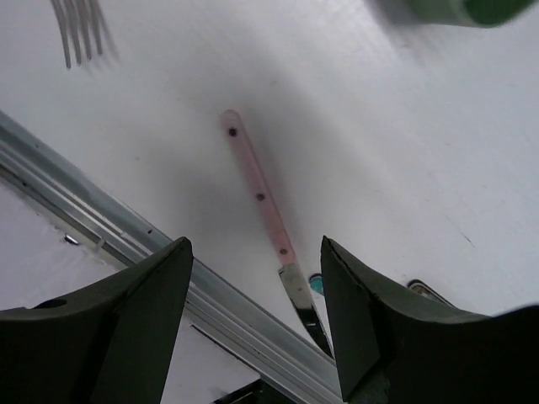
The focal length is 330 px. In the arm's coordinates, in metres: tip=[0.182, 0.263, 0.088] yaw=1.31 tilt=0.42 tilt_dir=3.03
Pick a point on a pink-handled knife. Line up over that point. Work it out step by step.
Pink-handled knife: pixel (257, 194)
Where the gripper would land: (268, 179)
Error right in the image ≈ -0.007 m
Error up in the image ≈ -0.011 m
Image right, in the arm's axes = (cos(yaw), sin(yaw)) = (cos(1.31), sin(1.31)) = (0.258, 0.966)
Image up, in the arm's axes = (-sin(yaw), cos(yaw)) = (-0.966, 0.258)
Move = error right × image right + error up × image up = -0.007 × (0.258, 0.966) + (-0.011) × (-0.966, 0.258) = (0.009, -0.010) m
Goal = tip + move = (0.182, 0.263) + (0.009, -0.010) = (0.191, 0.253) m
Distance to move = √(0.009² + (-0.010)²) = 0.013 m
Lined up before moving (within 0.02 m)? 0.013 < 0.02, so yes
